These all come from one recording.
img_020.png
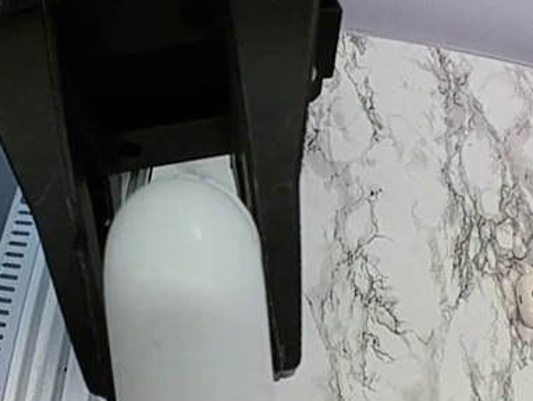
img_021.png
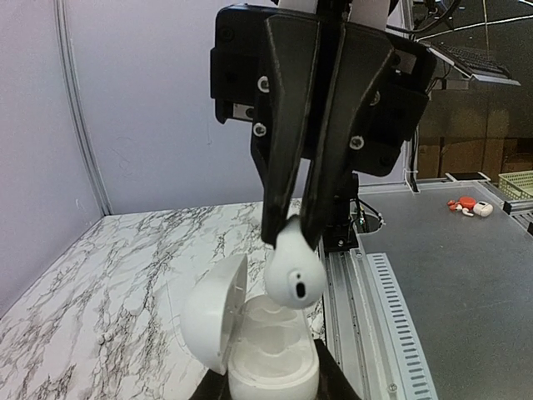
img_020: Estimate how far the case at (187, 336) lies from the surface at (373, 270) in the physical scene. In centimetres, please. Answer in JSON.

{"estimate_cm": 37.9}

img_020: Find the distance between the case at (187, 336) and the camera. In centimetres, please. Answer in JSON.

{"estimate_cm": 6.3}

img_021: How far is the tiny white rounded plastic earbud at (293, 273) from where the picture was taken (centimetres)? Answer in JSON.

{"estimate_cm": 5.5}

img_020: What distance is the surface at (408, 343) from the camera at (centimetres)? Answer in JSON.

{"estimate_cm": 39.1}

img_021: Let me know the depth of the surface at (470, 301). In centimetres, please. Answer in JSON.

{"estimate_cm": 34.7}

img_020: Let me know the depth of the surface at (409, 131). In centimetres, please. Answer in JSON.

{"estimate_cm": 52.1}

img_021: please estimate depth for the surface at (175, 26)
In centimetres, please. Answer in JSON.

{"estimate_cm": 63.9}

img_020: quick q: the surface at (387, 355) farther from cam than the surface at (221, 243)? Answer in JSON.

{"estimate": true}

